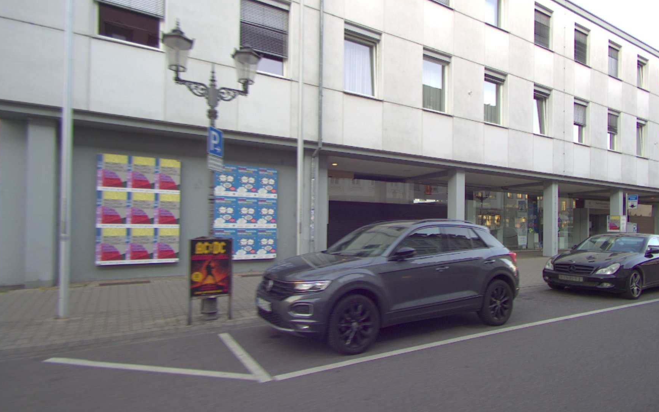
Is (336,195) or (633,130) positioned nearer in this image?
(336,195)

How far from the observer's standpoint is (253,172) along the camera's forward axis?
10.8 meters

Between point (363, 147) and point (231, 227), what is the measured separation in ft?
15.4

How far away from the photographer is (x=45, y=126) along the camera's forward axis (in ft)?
27.5

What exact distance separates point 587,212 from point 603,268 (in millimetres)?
22674

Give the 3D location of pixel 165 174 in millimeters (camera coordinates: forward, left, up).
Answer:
(9752, 4121, 753)

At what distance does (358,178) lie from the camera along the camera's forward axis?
617 inches

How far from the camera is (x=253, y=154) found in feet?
36.2

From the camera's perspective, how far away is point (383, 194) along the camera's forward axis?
16267mm

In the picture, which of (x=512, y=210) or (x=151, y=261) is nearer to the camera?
(x=151, y=261)

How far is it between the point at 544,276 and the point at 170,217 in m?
9.29

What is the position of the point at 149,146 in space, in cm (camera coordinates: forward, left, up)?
(973, 452, 144)

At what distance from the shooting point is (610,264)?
780 cm

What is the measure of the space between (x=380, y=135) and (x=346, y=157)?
4.55 feet

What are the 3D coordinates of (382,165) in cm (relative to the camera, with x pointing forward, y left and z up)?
(1428, -203, 150)

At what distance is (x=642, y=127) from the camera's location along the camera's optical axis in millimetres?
21350

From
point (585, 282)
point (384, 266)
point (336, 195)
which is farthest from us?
point (336, 195)

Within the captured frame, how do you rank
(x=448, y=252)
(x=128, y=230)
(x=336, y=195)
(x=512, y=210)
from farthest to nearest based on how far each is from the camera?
(x=512, y=210) > (x=336, y=195) > (x=128, y=230) > (x=448, y=252)

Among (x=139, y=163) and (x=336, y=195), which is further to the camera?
(x=336, y=195)

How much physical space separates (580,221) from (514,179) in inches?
343

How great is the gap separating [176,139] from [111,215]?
2367 mm

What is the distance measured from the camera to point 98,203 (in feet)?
29.7

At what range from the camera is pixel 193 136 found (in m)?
10.2
